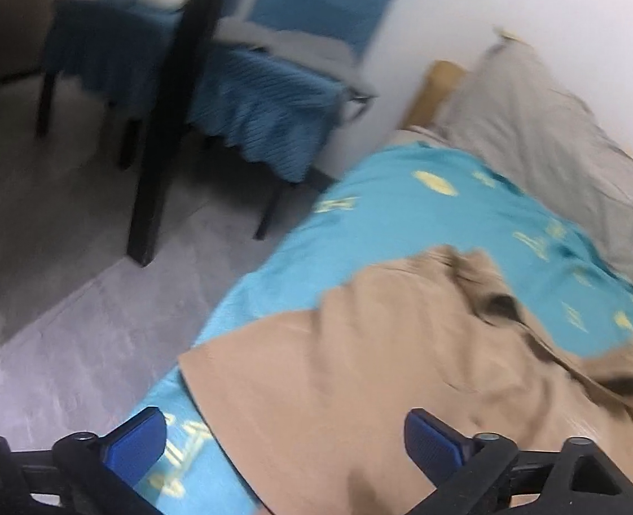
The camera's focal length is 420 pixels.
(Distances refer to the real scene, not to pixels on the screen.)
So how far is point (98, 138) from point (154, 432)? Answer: Approximately 124.0 cm.
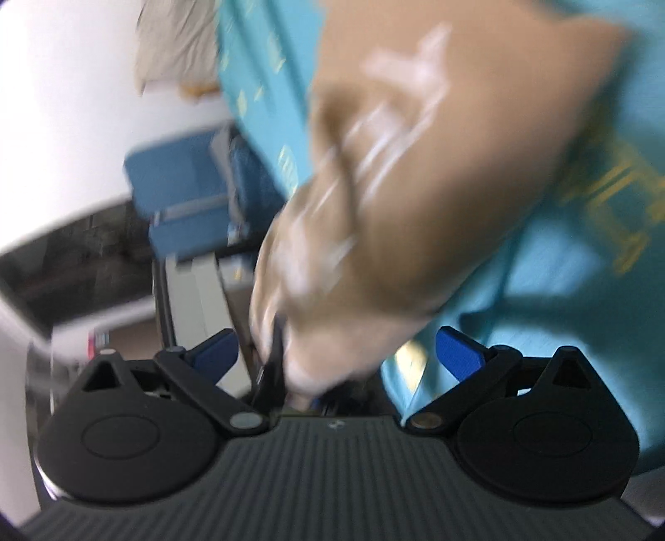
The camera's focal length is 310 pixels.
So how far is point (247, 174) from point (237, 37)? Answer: Approximately 60.2 cm.
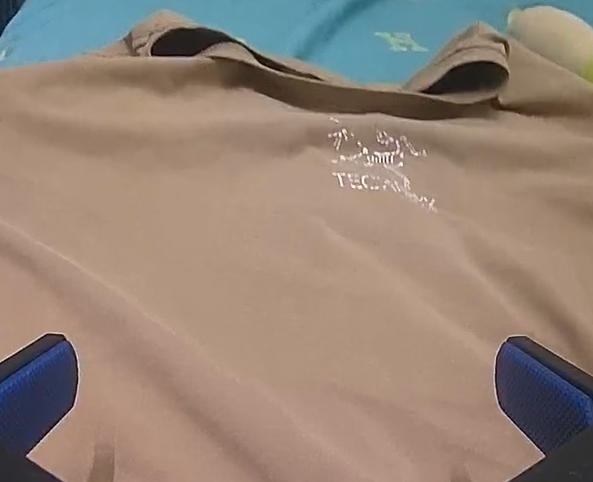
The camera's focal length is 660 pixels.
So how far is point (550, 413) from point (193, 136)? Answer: Approximately 26.8 cm.
